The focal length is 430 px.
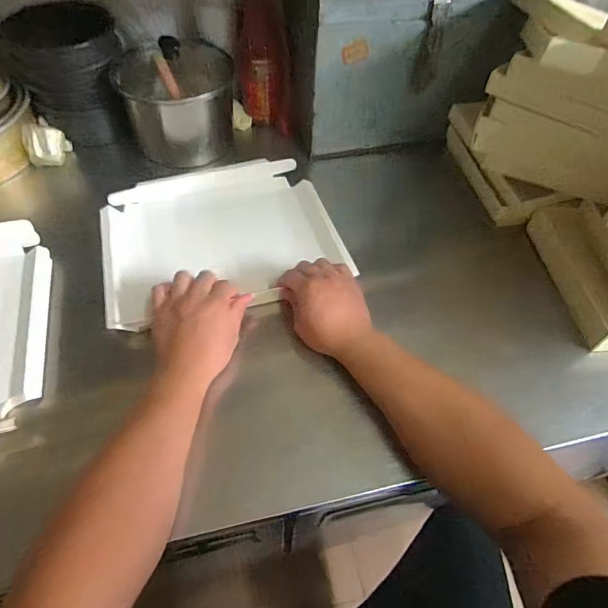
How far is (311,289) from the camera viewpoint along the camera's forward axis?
50.8 centimetres

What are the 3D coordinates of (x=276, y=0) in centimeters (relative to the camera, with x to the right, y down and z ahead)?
(-4.4, -48.8, 69.0)

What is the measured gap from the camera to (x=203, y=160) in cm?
74.4

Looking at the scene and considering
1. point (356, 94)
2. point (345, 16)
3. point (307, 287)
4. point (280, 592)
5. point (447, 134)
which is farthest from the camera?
point (280, 592)

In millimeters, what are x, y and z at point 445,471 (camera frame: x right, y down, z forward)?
(135, 160, 408)

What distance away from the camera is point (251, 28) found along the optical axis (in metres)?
0.692

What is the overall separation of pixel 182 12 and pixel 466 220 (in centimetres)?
62.3

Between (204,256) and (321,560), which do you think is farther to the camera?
(321,560)

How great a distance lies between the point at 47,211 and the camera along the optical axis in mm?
760

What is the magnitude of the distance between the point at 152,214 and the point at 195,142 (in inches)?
6.28

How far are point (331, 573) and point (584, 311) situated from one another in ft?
2.826

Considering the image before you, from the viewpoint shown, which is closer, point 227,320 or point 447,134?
point 227,320

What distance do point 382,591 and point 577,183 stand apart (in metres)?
0.644

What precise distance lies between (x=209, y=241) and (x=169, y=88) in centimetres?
28.9

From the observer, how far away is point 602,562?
0.327 metres

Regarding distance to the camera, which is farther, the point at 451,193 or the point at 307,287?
the point at 451,193

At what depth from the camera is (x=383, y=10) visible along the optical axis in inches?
23.00

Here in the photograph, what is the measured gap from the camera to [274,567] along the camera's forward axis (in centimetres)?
105.1

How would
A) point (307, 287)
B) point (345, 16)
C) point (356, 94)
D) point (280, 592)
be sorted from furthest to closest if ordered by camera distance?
point (280, 592) → point (356, 94) → point (345, 16) → point (307, 287)

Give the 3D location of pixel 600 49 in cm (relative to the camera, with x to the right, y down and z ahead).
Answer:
(29.2, -25.0, 42.3)

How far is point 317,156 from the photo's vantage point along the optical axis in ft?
2.463

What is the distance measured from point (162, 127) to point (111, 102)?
0.392 feet

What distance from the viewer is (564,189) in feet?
1.931
